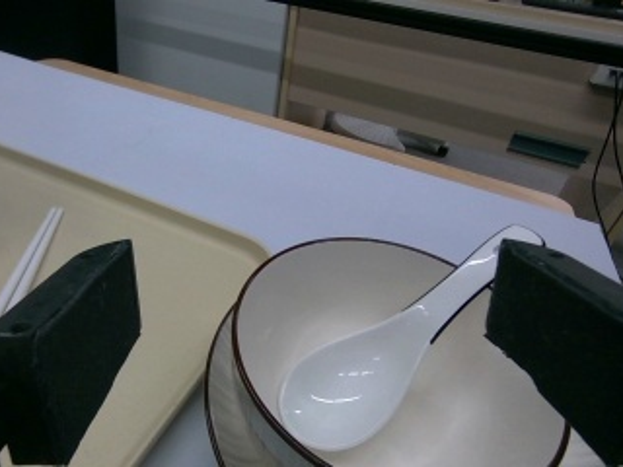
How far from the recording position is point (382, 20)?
1.096m

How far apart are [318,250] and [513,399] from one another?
94 mm

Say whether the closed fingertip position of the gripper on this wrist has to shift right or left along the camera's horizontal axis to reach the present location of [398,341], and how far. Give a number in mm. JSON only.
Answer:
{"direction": "right", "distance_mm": 36}

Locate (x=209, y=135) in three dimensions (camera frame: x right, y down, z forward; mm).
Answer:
(-111, -106, 450)

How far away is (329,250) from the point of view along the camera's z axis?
19.2 centimetres

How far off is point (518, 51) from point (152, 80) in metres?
1.238

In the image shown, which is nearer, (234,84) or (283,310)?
(283,310)

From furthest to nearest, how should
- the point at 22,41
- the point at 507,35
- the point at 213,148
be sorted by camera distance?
the point at 22,41 > the point at 507,35 > the point at 213,148

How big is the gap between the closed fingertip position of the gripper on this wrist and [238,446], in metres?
0.078

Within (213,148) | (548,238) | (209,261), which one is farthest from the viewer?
(213,148)

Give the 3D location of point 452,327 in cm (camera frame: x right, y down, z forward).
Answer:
(6.1, 4.1, 18.9)

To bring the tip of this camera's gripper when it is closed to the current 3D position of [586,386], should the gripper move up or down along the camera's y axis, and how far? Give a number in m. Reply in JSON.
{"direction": "down", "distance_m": 0.019}

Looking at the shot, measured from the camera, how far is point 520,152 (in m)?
1.318

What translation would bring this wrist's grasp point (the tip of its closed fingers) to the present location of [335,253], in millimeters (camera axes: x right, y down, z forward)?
(11, 3, 80)

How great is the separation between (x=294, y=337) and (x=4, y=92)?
496 mm

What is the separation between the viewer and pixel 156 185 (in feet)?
1.130

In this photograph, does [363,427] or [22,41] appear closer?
[363,427]

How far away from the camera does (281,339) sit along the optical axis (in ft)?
0.595

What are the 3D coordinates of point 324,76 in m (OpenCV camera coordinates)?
(0.040, -0.525, 1.423)

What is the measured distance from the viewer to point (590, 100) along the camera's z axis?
3.892ft

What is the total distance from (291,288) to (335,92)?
4.423 feet

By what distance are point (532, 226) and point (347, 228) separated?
0.570ft

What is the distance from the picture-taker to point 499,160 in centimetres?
145.1

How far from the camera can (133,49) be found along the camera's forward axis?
1539 mm

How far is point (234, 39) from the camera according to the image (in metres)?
1.409

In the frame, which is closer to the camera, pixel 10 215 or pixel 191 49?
pixel 10 215

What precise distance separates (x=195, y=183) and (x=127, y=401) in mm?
214
